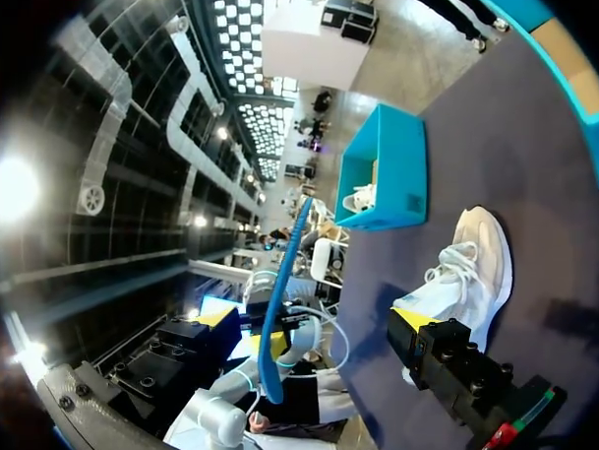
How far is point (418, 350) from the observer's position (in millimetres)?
66

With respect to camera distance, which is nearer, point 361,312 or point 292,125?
point 361,312

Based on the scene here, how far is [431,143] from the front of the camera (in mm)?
417

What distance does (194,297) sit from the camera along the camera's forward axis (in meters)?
6.36

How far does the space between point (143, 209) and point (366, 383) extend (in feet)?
18.35

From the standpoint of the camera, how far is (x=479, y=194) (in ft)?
0.85

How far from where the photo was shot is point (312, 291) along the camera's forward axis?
10.907ft

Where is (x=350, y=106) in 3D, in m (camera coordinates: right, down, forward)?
(1.209, -2.951, 4.433)

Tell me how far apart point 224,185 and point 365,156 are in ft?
25.10

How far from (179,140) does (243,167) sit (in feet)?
10.87

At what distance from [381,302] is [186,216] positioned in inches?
267.02

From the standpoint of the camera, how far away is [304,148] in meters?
7.16

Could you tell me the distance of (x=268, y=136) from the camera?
7.47 meters

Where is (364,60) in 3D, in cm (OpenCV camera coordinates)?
(146.4, -403.5, 367.6)

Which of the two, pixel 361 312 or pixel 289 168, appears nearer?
pixel 361 312

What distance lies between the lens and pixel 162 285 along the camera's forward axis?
16.387 ft

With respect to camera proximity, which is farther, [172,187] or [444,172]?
[172,187]
